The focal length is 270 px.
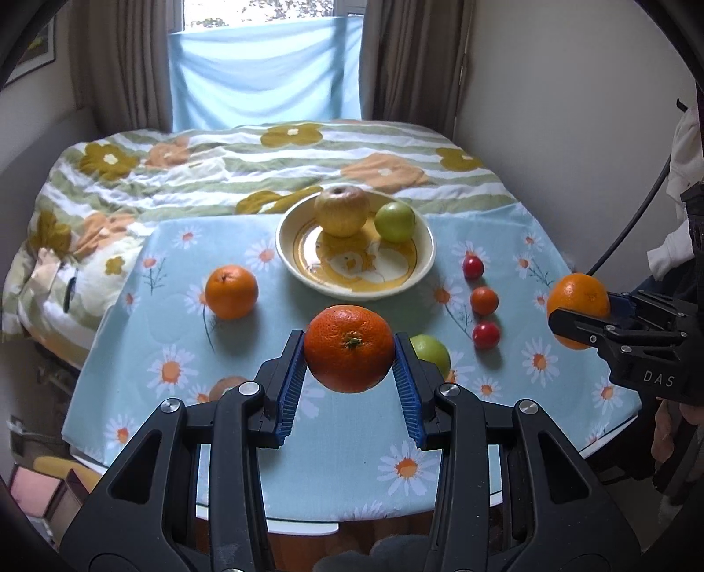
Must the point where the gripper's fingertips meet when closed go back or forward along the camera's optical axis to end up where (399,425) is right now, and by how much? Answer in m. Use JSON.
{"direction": "forward", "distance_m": 0.084}

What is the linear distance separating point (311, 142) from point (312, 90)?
0.60 m

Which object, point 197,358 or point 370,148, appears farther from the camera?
point 370,148

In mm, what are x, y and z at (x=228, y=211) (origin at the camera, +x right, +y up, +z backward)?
(-348, 163, -706)

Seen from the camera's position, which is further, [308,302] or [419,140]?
[419,140]

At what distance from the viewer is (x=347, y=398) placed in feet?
0.76

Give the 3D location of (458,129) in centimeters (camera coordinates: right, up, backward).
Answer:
(61.1, 79.0, -130.1)

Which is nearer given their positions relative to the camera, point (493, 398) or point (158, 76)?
point (493, 398)

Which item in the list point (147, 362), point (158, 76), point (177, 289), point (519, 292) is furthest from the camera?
point (158, 76)

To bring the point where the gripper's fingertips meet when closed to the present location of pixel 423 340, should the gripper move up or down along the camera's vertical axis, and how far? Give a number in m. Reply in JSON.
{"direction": "down", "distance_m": 0.028}

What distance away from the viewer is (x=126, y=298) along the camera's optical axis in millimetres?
262

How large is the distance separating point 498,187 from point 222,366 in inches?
36.57

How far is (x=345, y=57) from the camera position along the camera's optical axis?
3.862 ft

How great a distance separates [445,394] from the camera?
74 millimetres

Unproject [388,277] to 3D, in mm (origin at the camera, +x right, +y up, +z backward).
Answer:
(45, -11, -324)

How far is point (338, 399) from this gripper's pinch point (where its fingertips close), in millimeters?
132

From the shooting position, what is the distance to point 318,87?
1291 mm

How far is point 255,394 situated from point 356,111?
5.484ft

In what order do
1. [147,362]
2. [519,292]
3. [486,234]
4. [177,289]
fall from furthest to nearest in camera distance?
[486,234] > [519,292] > [177,289] > [147,362]

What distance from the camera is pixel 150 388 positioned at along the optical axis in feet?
0.68

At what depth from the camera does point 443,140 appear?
1.16 meters

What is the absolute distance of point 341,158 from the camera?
36.40 inches

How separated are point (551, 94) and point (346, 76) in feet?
3.58

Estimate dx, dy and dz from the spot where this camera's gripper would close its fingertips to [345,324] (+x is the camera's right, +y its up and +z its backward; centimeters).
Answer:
(-0.2, 1.3, 2.6)

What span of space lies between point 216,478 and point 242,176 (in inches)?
36.72

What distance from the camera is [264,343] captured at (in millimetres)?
264

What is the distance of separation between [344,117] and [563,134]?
3.989 feet
